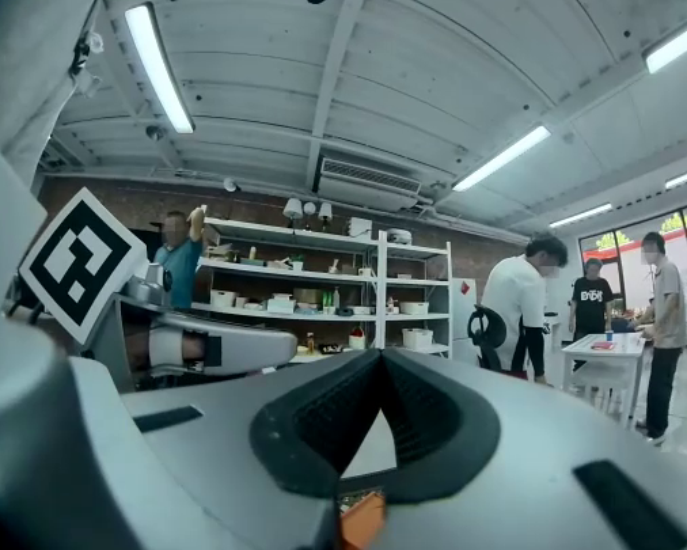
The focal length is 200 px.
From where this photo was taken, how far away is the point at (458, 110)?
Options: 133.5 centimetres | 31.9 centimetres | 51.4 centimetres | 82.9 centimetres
133.5 centimetres
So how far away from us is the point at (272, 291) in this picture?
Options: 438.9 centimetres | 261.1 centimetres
261.1 centimetres
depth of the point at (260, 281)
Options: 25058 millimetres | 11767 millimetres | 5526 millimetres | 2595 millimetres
2595 millimetres
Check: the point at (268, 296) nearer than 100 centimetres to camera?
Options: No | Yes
No
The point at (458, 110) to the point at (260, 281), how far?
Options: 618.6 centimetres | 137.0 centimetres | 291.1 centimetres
291.1 centimetres
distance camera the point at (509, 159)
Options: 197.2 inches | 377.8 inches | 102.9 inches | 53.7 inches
53.7 inches
